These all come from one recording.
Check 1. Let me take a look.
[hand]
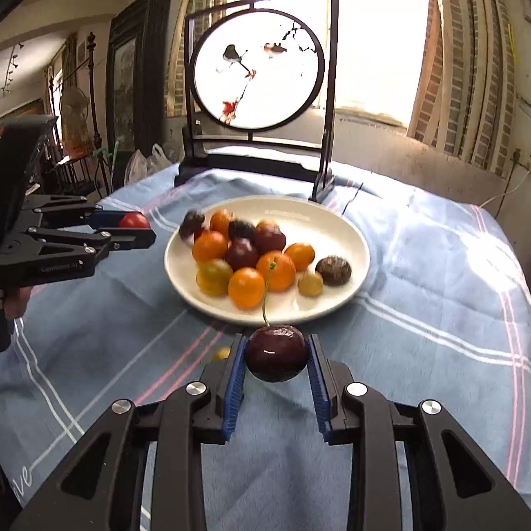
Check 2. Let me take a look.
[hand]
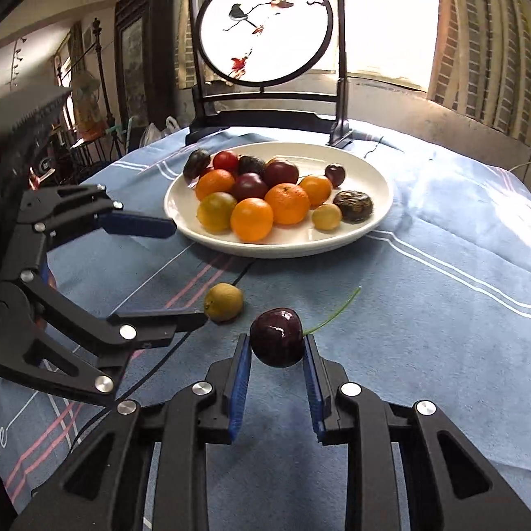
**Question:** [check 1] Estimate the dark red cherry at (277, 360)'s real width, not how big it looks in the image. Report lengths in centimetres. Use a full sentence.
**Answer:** Measured across, the dark red cherry at (277, 360) comes to 2.9 cm.

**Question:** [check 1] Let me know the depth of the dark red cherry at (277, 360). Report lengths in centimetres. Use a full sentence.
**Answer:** The camera's distance to the dark red cherry at (277, 360) comes out to 10.4 cm.

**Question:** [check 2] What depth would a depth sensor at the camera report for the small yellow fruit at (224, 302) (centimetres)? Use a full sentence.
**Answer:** The small yellow fruit at (224, 302) appears at a camera distance of 16.7 cm.

